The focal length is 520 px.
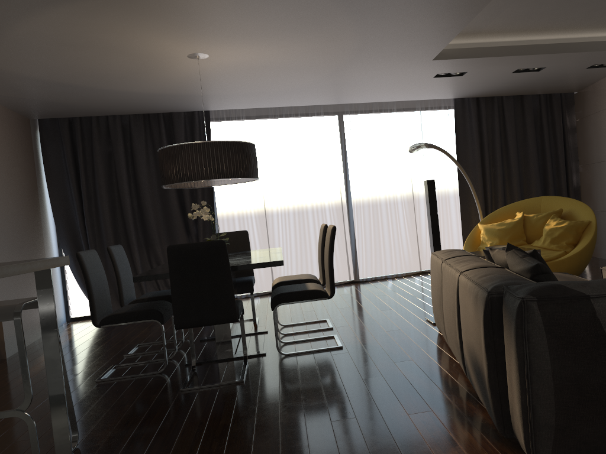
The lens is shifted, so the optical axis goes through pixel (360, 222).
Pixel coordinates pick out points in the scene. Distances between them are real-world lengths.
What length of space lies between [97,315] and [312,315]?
221 centimetres

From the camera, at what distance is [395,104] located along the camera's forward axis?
301 inches

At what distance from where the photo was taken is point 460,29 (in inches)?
173

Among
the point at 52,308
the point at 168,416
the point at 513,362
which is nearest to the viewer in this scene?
the point at 513,362

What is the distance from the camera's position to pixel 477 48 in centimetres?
535

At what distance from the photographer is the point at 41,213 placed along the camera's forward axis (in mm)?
6177

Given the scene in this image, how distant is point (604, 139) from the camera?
7.15 meters

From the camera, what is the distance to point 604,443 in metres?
1.96

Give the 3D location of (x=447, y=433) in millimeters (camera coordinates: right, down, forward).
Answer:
(403, 984, 2422)

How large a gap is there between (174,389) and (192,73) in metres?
2.93

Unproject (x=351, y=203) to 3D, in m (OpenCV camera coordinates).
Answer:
(-0.13, -0.26, 7.51)

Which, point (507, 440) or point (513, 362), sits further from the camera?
point (507, 440)

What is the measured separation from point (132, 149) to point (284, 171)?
6.50 ft

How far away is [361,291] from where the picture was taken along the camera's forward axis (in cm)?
679

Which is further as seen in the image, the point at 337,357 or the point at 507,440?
the point at 337,357

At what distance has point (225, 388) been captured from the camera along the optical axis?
3.39m

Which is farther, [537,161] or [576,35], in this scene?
[537,161]

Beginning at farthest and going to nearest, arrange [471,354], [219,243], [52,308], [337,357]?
[337,357] → [219,243] → [471,354] → [52,308]

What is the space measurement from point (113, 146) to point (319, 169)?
8.78ft

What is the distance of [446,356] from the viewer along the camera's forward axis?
3.61 meters

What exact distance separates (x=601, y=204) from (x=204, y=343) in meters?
5.73

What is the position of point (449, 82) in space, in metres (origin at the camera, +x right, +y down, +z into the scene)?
(1.09, -1.70, 6.35)

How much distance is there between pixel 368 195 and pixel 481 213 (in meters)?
1.64
